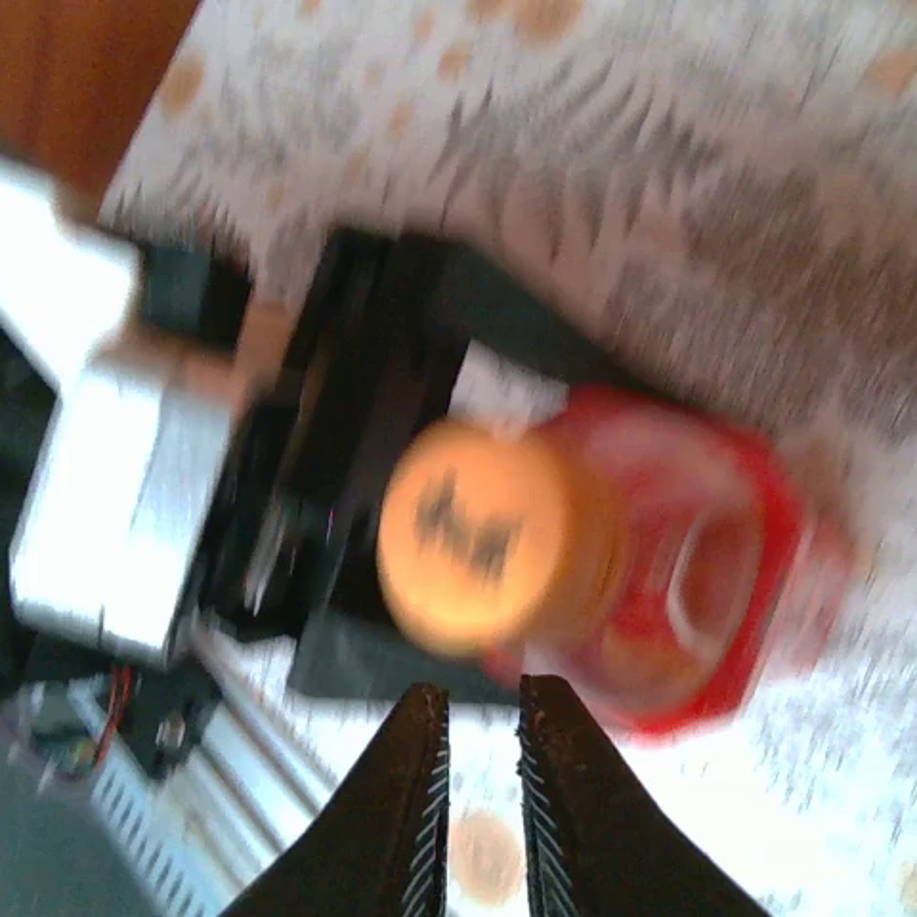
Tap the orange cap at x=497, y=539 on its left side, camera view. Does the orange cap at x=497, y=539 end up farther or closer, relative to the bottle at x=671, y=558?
closer
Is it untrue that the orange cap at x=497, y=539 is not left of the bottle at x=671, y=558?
yes
